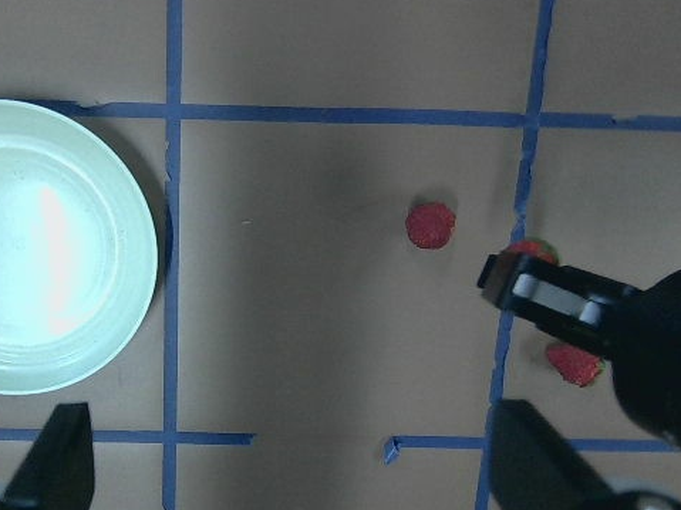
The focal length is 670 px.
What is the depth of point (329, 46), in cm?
42.3
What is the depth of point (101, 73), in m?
0.427
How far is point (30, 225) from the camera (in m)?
0.446
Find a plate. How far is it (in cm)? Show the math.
Pixel: (7, 247)
Edges: (5, 100), (5, 392)
Apparent size = 392 − 100 = 292 px
Physical size ≈ 19.3 cm
Depth = focal length × physical size ÷ apparent size = 670 × 19.3 ÷ 292 = 44.3 cm
